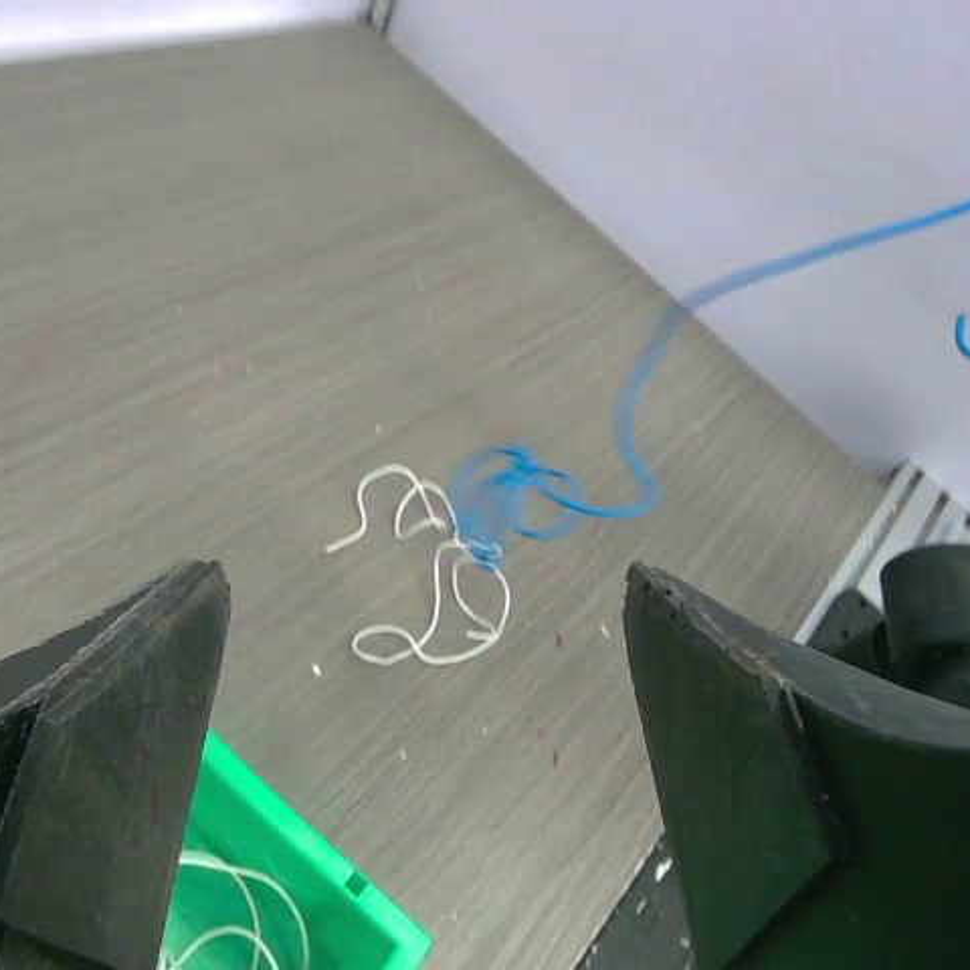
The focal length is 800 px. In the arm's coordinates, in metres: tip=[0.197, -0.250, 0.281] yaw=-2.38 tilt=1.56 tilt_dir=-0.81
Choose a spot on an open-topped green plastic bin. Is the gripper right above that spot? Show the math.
Open-topped green plastic bin: at (241, 823)
Where the gripper would land: (225, 889)
Error right in the image ~ -0.002 m
Error up in the image ~ 0.013 m
Image right, in the arm's axes = (cos(yaw), sin(yaw)) = (cos(-2.38), sin(-2.38)) = (-0.724, -0.690)
Image up, in the arm's axes = (-sin(yaw), cos(yaw)) = (0.690, -0.724)
Move = error right * image right + error up * image up = -0.002 * (-0.724, -0.690) + 0.013 * (0.690, -0.724) = (0.010, -0.008) m
Target = tip + move = (0.197, -0.250) + (0.010, -0.008) = (0.207, -0.258) m
Length of the move = sqrt(0.010**2 + (-0.008)**2) = 0.013 m
Lined up (within 0.02 m)? 0.013 < 0.02, so yes
